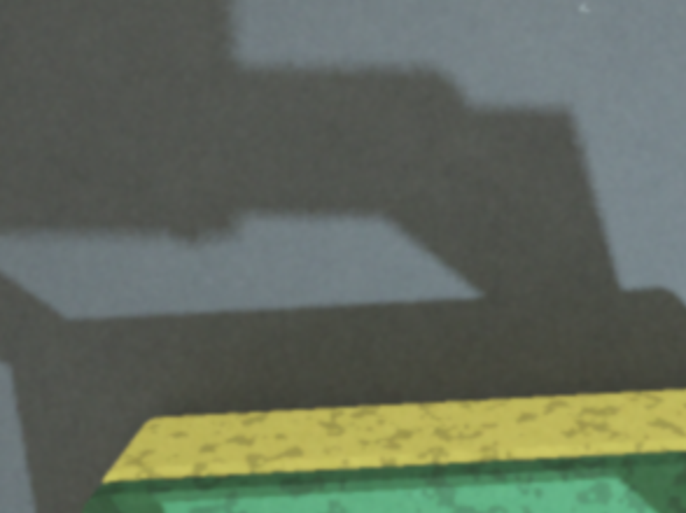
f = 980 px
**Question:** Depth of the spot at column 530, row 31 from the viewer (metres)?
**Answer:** About 0.136 m.

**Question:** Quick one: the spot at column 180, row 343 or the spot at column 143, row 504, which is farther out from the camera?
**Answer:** The spot at column 180, row 343.

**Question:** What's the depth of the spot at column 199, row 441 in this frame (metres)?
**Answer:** About 0.148 m.

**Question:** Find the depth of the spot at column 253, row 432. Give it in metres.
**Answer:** About 0.149 m.

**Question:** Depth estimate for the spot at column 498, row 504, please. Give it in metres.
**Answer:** About 0.128 m.

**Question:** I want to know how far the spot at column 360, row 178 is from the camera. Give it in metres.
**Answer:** About 0.146 m.

